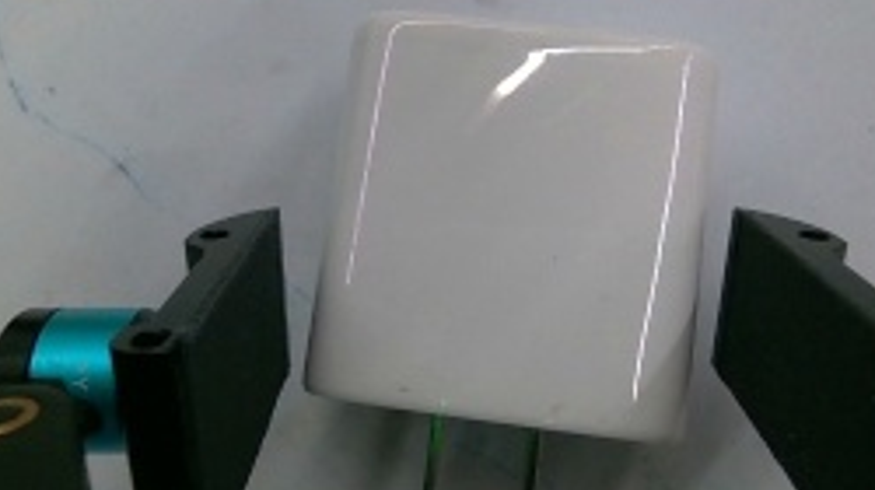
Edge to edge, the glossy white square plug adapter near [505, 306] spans 4.5 cm.
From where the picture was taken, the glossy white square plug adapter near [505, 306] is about 9.4 cm away.
